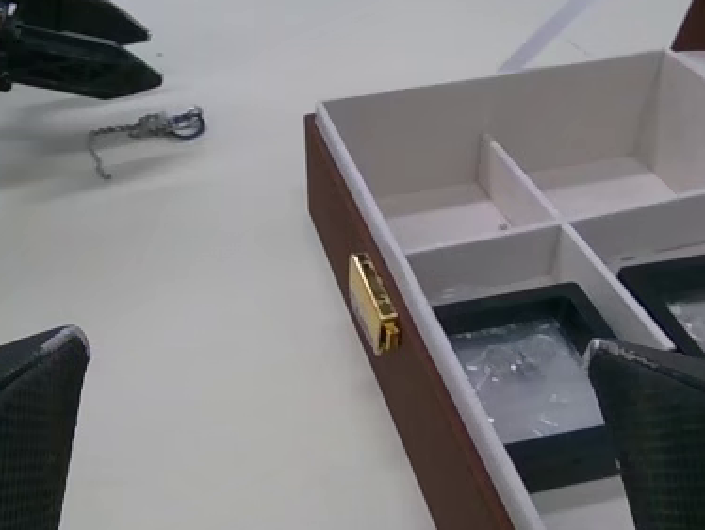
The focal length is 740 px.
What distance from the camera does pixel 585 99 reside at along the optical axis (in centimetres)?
34.6

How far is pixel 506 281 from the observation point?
297 mm

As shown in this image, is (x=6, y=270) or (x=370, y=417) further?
(x=6, y=270)

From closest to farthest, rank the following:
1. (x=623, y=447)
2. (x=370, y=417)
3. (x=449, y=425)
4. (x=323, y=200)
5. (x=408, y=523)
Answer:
(x=623, y=447) < (x=449, y=425) < (x=408, y=523) < (x=370, y=417) < (x=323, y=200)

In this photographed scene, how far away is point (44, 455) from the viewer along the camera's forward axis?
7.9cm

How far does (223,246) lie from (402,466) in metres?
0.139

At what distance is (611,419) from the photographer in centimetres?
10.0

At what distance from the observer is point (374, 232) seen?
0.833ft

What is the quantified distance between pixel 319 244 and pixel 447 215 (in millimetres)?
60

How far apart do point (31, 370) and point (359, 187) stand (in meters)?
0.192

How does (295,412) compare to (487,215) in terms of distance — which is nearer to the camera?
(295,412)

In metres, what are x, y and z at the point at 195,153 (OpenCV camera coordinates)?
(-0.085, -0.060, 0.393)

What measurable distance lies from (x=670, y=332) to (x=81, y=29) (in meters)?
0.352

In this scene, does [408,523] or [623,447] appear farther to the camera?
[408,523]

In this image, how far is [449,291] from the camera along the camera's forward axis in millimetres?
292

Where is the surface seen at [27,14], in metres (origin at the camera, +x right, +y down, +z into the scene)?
(-0.183, -0.141, 0.402)

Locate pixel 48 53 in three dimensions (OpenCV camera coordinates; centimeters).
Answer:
(-15.1, -10.5, 35.7)

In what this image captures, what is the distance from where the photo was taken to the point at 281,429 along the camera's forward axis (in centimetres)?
25.2

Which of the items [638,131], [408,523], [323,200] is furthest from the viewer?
[638,131]

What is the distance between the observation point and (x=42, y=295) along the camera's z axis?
0.306 metres

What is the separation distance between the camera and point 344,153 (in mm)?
281

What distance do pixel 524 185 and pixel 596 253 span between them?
0.164ft

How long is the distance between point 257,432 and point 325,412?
25mm
